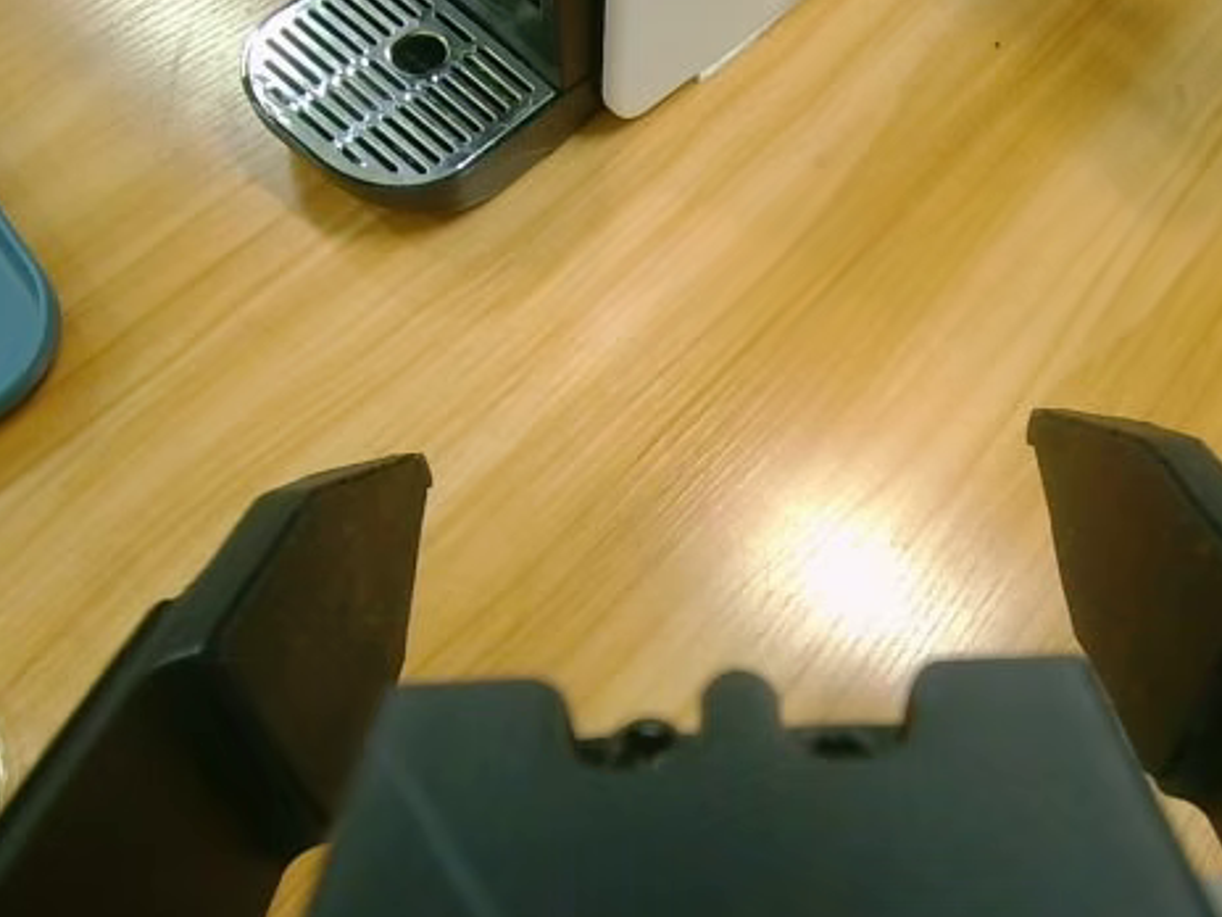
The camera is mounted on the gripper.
Swinging the camera right or left would put the ribbed metal drip grate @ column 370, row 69 closer to the centre of view. Which is it?
Left.

From which side should air be blown at the ribbed metal drip grate to move it away from the photo's middle, left or right?
Right.

